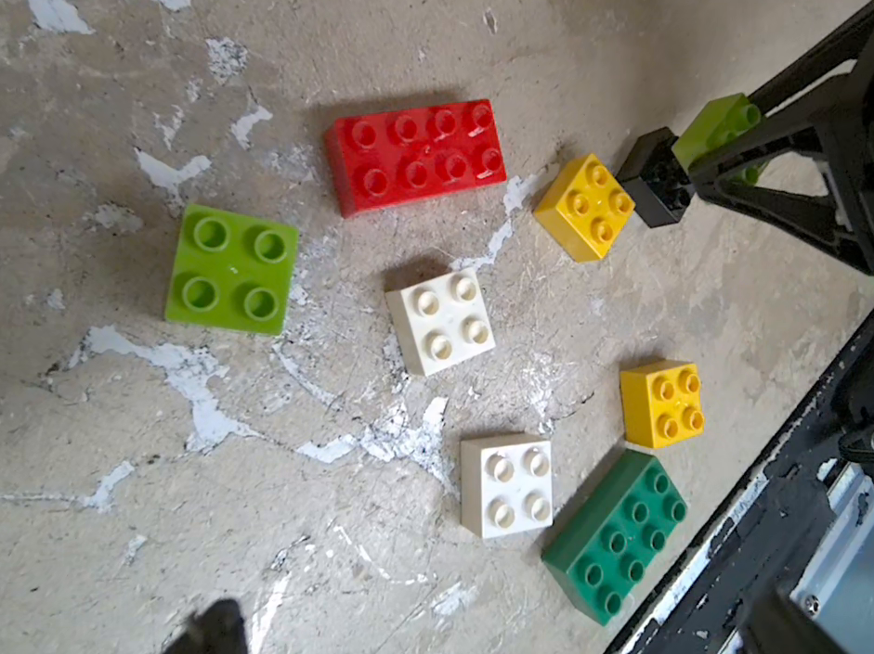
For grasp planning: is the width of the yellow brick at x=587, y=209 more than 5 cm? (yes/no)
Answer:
no
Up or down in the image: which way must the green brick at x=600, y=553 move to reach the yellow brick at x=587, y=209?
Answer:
up
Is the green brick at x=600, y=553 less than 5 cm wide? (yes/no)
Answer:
yes
